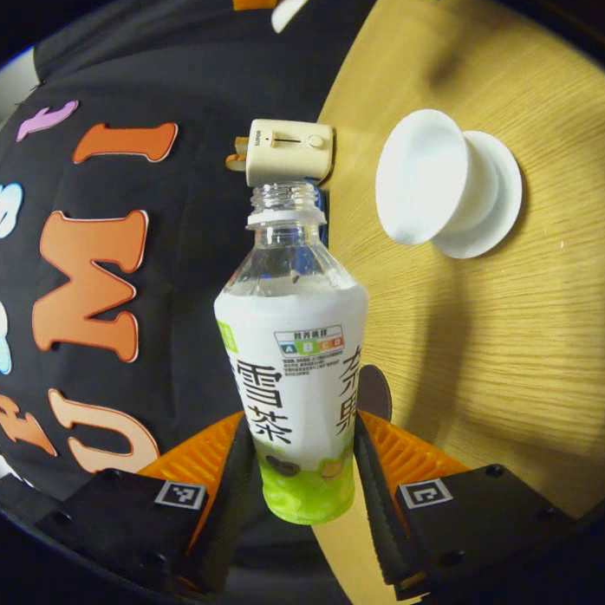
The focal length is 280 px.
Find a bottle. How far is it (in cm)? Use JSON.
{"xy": [293, 300], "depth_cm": 8.9}
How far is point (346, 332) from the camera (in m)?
0.10
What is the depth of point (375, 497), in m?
0.07
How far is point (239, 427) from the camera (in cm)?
12.5
